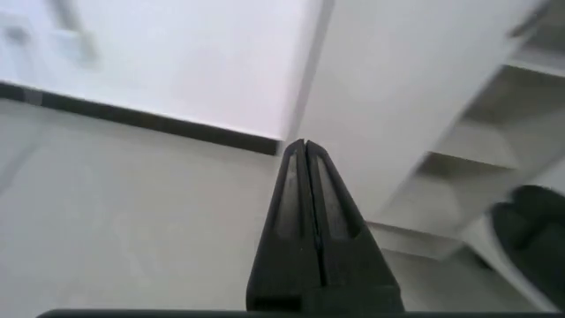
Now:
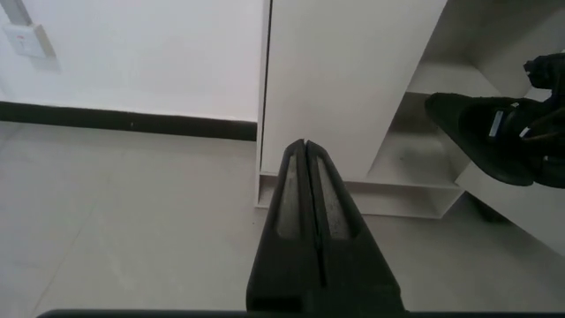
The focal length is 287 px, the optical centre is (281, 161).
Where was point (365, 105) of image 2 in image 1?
[383, 170]
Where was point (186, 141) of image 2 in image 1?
[211, 149]
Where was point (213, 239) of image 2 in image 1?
[225, 251]
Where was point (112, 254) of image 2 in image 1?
[137, 254]
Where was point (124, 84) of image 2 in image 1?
[159, 91]
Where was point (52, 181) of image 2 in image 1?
[88, 174]
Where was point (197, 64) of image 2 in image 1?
[230, 83]
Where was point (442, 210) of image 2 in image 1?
[441, 252]
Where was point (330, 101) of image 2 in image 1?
[351, 162]
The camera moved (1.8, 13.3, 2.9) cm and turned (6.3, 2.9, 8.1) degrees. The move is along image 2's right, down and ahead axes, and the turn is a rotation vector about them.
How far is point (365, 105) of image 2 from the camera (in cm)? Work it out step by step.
Match in image 1: (383, 170)
Lens distortion: small
Corrected for the turn = (383, 170) rotated by (-6.3, -2.9, -8.1) degrees = (370, 188)
Shift in y = 188 − 105 = 83 px
Pixels from centre = 188 − 161 = 27 px
Depth = (focal length × move down − pixels from centre × move ahead) ÷ shift = (287 × 13.3 − 27 × 2.9) ÷ 83 = (3817.1 − 78.3) ÷ 83 = 3738.8 ÷ 83 = 45.0 cm
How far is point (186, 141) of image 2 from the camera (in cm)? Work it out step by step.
Match in image 1: (211, 149)
Lens distortion: small
Corrected for the turn = (211, 149) rotated by (-6.3, -2.9, -8.1) degrees = (196, 192)
Shift in y = 192 − 141 = 51 px
Pixels from centre = 192 − 161 = 31 px
Depth = (focal length × move down − pixels from centre × move ahead) ÷ shift = (287 × 13.3 − 31 × 2.9) ÷ 51 = (3817.1 − 89.9) ÷ 51 = 3727.2 ÷ 51 = 73.1 cm
